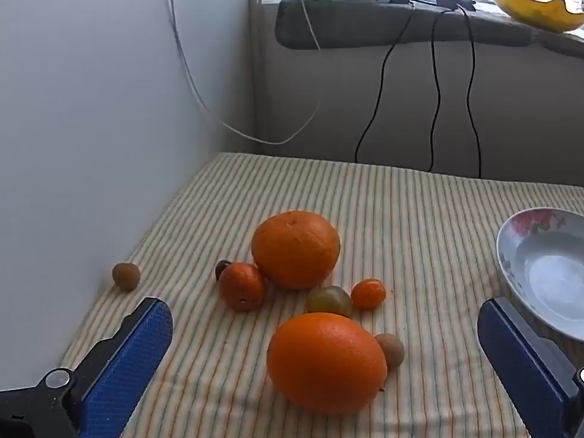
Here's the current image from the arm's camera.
Prompt: Measure the large orange @ [324, 363] to the small oval orange fruit @ [242, 285], straight line.
A: 22 cm
B: 11 cm
Response: B

Prompt: the small oval orange fruit @ [242, 285] how wide
A: 18 cm
B: 2 cm
C: 8 cm
D: 4 cm
Response: D

